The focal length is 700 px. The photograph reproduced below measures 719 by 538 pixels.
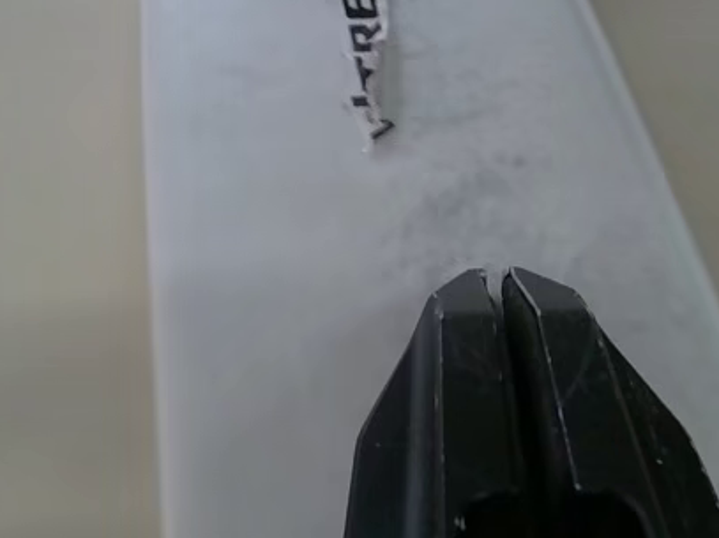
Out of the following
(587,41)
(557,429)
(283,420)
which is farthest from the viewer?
(587,41)

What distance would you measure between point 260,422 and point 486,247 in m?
0.042

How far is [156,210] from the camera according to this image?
0.117 m

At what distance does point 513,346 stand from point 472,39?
0.070 meters

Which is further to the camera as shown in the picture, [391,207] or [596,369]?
[391,207]

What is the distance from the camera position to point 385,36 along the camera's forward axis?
0.125 metres

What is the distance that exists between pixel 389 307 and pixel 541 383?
1.57 inches

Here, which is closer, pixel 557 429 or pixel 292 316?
pixel 557 429

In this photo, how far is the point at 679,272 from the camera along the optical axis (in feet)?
0.344

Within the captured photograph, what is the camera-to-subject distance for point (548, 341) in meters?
0.071

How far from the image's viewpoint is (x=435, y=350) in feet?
0.239

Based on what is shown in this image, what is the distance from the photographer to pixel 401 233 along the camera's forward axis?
11.0 centimetres

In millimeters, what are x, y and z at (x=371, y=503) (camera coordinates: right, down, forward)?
(1, 21, 62)

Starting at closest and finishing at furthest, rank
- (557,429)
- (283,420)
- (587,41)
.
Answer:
(557,429) → (283,420) → (587,41)

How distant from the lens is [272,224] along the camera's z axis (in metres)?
0.112

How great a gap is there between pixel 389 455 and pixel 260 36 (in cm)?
8.8

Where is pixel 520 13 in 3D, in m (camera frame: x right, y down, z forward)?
(0.030, -0.048, 0.128)

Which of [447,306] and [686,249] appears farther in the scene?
[686,249]

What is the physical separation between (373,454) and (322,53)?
0.082 metres

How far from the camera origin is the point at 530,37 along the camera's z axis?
12.5 centimetres

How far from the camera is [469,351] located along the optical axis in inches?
2.82

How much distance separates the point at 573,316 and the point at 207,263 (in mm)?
59

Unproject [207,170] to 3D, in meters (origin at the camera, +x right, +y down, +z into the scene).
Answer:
(-0.025, -0.016, 0.118)
